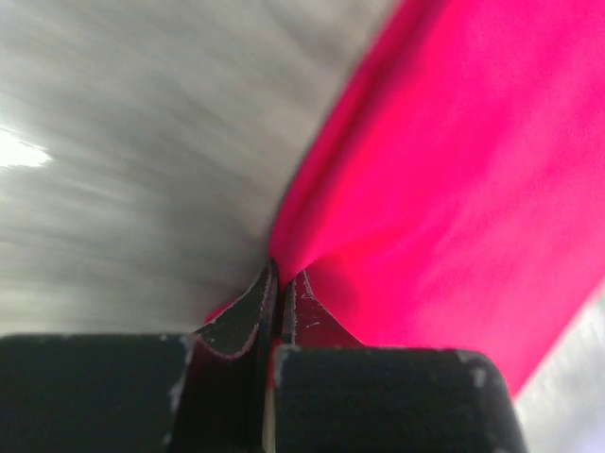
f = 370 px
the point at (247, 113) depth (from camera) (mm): 122
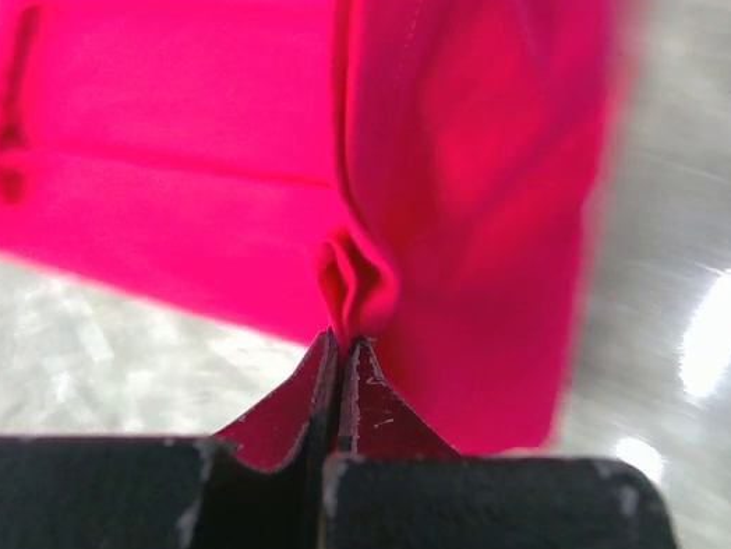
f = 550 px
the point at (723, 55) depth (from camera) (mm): 172
